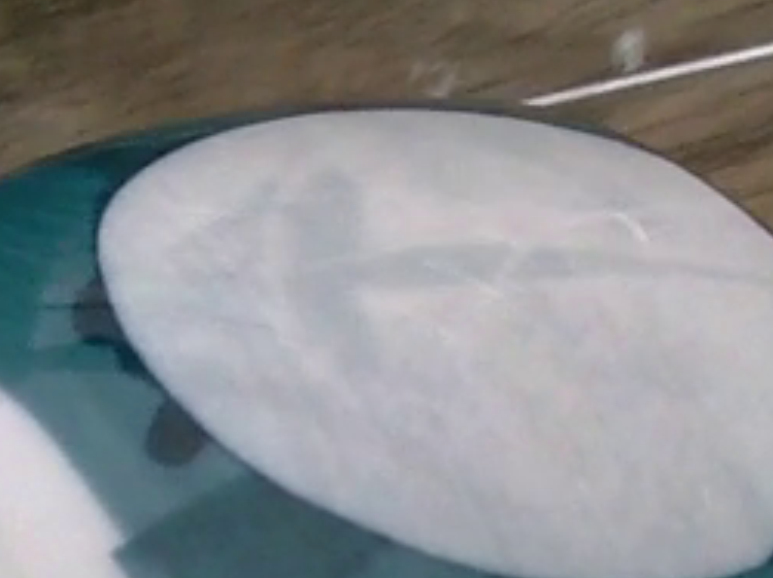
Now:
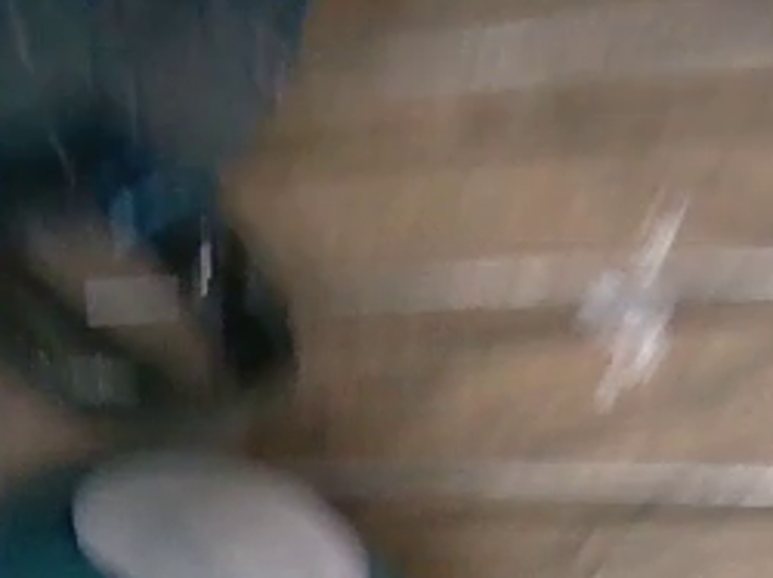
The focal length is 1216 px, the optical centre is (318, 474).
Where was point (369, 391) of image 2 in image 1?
hidden
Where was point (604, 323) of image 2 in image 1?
hidden
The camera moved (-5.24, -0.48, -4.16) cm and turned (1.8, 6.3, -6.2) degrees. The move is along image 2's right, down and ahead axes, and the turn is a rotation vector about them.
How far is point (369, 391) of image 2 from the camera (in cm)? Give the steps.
In image 1: hidden, so can't triangulate
Estimated depth ≈ 21.2 cm
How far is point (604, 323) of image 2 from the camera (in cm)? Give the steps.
In image 1: hidden, so can't triangulate
Estimated depth ≈ 19.9 cm
